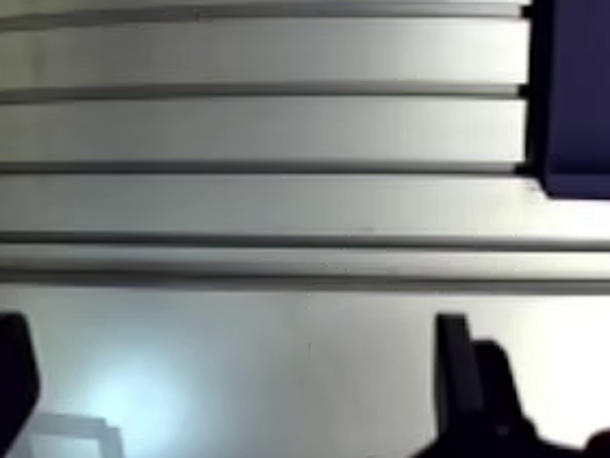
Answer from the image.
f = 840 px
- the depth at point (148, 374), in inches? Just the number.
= 22.6
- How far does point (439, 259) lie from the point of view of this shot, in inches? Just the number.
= 21.1
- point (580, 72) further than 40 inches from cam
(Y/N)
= N
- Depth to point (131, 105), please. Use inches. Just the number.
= 21.0
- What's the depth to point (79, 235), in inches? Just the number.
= 22.3
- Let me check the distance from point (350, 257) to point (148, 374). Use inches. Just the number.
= 6.5
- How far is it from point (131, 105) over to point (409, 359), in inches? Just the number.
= 9.8
